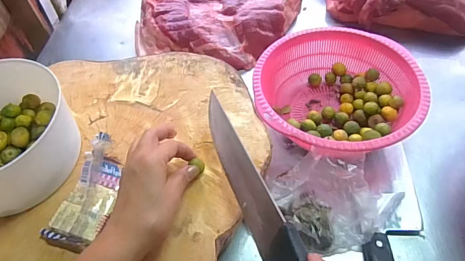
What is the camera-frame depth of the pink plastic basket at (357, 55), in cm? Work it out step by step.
Edges: (253, 93), (431, 93)
Actual span across the line of sight ≈ 27.5 cm
Span in pixels = 431 - 253 = 178 px
Focal length ≈ 360 px
Depth = focal length · actual span / span in pixels = 360 · 27.5 / 178 = 55.6 cm
